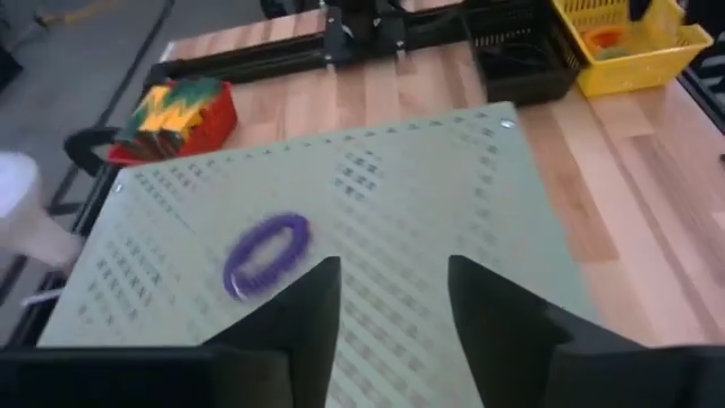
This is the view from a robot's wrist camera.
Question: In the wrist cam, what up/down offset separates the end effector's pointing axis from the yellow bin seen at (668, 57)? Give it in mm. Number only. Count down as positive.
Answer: -74

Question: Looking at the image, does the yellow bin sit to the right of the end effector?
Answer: Yes

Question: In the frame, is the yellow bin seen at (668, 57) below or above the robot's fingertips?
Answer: Above

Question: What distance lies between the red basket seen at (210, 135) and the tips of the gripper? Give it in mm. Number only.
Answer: 439

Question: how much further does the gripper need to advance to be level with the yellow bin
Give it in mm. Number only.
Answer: 311

